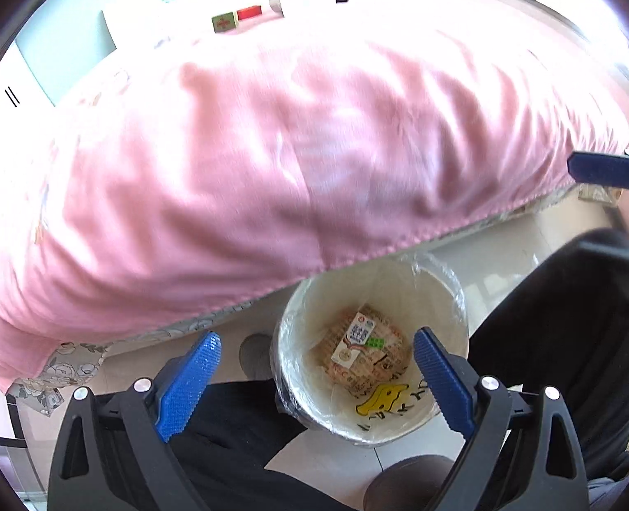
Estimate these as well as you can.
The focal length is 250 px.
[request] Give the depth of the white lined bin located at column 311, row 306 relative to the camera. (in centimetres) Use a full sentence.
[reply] From where the picture was taken, the white lined bin located at column 311, row 306 is about 37.1 centimeters away.
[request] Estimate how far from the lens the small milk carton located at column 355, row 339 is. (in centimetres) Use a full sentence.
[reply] The estimated depth of the small milk carton located at column 355, row 339 from the camera is 51.8 centimeters.
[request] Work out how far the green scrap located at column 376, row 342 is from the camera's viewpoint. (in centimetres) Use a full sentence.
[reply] The green scrap located at column 376, row 342 lies at roughly 52.8 centimeters from the camera.
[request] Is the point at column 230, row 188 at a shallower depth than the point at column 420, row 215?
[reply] yes
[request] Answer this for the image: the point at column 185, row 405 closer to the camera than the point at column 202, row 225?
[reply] yes
